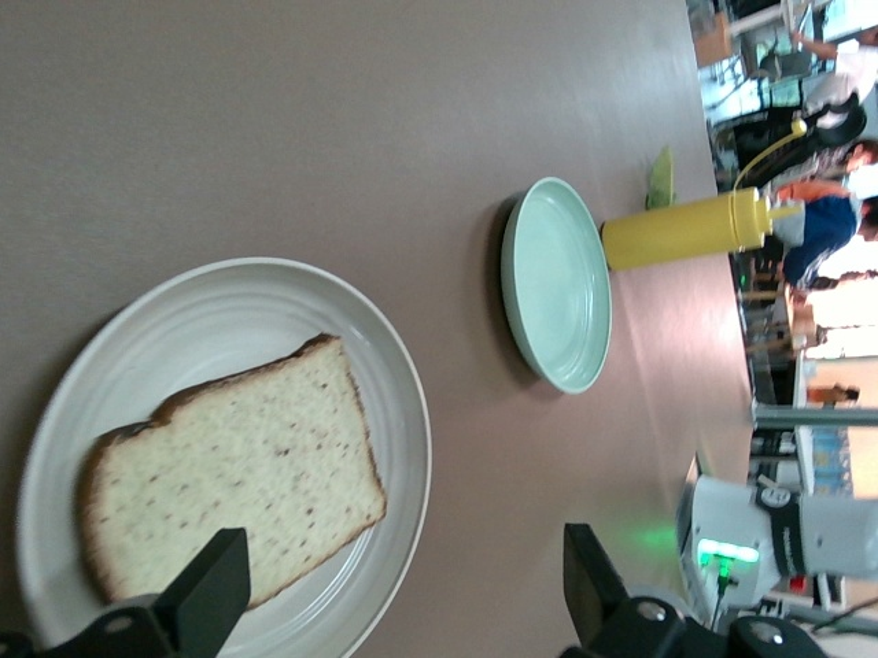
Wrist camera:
Operator: Compared with the blue plate seen at (553, 263), is the bread slice further right or left in the photo?
Robot: Left
Operator: As seen in this image, should the gripper go up or down to move toward the blue plate seen at (553, 263)?
Robot: Up
Operator: Assuming the bread slice stays put, should the blue plate seen at (553, 263) be carried down or up in the picture to reach it?
Robot: Down
Operator: depth relative to the camera, the bread slice vs the blue plate seen at (553, 263): farther or closer?
Robot: Closer
